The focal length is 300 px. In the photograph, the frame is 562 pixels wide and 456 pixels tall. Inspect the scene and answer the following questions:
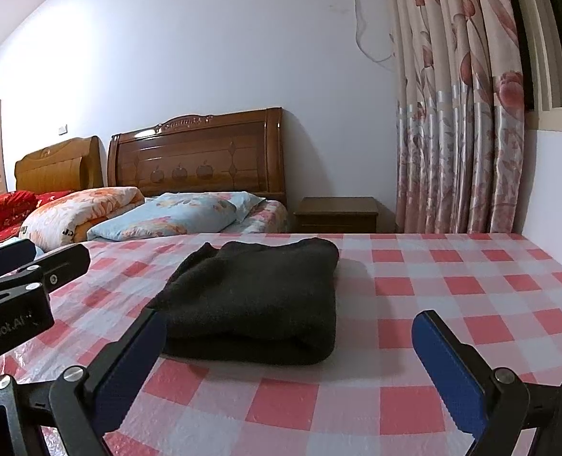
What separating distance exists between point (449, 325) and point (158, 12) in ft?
8.788

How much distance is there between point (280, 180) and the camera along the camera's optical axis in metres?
1.849

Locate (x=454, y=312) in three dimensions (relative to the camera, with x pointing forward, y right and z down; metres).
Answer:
(0.313, 0.216, 0.107)

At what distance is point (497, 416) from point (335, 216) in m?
1.557

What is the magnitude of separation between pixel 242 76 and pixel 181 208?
110.7cm

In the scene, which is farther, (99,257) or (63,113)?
(63,113)

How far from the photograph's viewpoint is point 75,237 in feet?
3.576

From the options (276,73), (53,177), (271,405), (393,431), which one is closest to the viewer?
(393,431)

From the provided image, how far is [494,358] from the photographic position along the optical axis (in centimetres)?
22.3

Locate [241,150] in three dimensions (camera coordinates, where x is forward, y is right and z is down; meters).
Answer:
(1.856, -0.256, -0.502)

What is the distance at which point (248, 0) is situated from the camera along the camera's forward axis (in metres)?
1.626

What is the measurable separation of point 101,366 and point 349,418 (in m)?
0.206

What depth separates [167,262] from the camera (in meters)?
0.536

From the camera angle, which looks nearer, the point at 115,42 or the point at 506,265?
the point at 506,265

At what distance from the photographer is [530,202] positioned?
18.78 inches

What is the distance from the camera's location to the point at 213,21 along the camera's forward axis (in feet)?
5.666

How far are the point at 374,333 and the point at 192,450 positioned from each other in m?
0.224

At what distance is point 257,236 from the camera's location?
25.37 inches

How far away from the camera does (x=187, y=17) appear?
5.747 feet

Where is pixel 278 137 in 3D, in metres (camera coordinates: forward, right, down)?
(1.793, -0.017, -0.568)

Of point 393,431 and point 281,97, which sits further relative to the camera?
point 281,97

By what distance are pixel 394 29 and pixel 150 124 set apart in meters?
1.839

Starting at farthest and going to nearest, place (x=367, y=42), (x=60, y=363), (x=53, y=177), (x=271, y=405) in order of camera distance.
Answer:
(x=53, y=177), (x=367, y=42), (x=60, y=363), (x=271, y=405)
